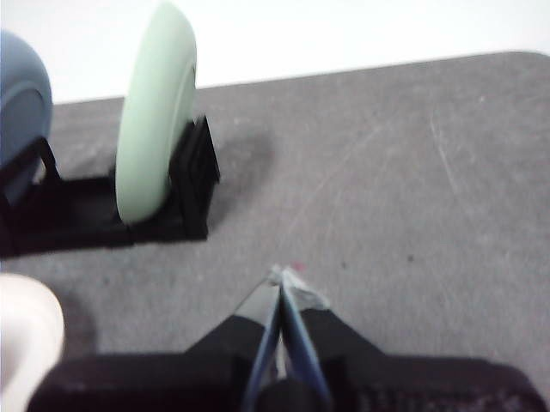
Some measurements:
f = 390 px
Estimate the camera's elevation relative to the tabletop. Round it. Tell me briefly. The camera is 0.22 meters above the tabletop.
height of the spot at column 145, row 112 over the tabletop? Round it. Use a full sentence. The spot at column 145, row 112 is 0.13 meters above the tabletop.
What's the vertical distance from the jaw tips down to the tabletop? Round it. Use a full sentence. To bring its tips level with the tabletop, the hand must descend 0.12 meters.
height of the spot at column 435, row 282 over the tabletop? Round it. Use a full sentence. The spot at column 435, row 282 is 0.00 meters above the tabletop.
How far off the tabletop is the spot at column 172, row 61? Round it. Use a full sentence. Relative to the tabletop, the height of the spot at column 172, row 61 is 0.16 meters.
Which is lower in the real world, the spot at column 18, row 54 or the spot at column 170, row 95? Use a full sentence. Of the spot at column 18, row 54 and the spot at column 170, row 95, the spot at column 170, row 95 is lower.
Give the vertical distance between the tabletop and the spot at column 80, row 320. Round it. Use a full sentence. Relative to the tabletop, the height of the spot at column 80, row 320 is 0.00 meters.
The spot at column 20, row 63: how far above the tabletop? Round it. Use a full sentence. The spot at column 20, row 63 is 0.16 meters above the tabletop.
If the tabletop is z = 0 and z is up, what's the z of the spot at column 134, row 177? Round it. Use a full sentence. Measured up from the tabletop, the spot at column 134, row 177 is at 0.09 meters.
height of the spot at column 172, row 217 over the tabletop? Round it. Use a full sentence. The spot at column 172, row 217 is 0.02 meters above the tabletop.
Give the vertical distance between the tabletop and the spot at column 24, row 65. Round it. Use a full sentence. Measured up from the tabletop, the spot at column 24, row 65 is at 0.15 meters.
